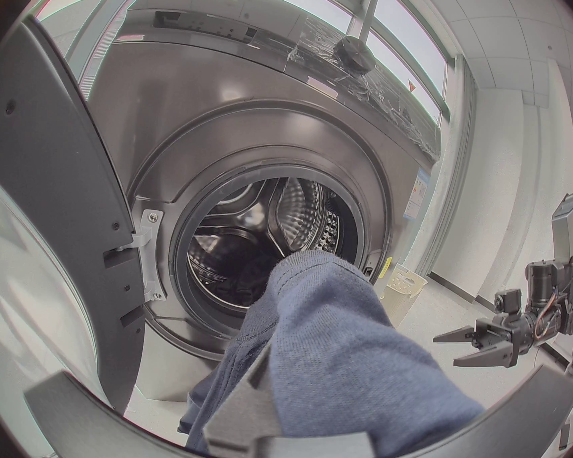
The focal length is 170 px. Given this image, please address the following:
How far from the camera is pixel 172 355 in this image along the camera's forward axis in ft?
0.778

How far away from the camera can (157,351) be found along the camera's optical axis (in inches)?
8.78

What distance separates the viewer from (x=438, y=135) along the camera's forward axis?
276mm

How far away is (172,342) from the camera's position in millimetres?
231

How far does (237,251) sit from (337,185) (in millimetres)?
395

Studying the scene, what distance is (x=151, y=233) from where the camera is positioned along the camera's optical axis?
0.172 metres

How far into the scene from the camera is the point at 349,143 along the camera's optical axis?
219 mm

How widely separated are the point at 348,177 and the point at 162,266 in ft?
0.926

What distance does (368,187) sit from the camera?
260 millimetres

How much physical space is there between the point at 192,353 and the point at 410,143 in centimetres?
55.1

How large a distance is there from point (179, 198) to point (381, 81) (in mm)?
321

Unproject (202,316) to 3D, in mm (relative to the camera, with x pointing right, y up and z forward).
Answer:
(-134, -136, 240)

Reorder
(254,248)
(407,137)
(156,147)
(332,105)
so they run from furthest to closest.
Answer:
(254,248), (407,137), (332,105), (156,147)

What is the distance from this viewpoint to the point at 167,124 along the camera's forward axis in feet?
0.462

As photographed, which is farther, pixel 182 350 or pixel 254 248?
pixel 254 248

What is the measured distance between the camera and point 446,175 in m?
1.321

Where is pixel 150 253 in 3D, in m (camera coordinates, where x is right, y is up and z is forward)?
(-0.163, -0.029, 0.176)

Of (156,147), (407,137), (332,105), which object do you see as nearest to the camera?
(156,147)

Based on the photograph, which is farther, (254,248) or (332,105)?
(254,248)

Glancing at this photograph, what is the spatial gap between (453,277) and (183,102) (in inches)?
109.05

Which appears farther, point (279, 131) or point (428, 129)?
point (428, 129)

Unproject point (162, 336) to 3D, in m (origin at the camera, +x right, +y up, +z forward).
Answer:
(-0.205, -0.172, 0.220)

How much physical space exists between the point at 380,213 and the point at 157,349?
0.469 metres
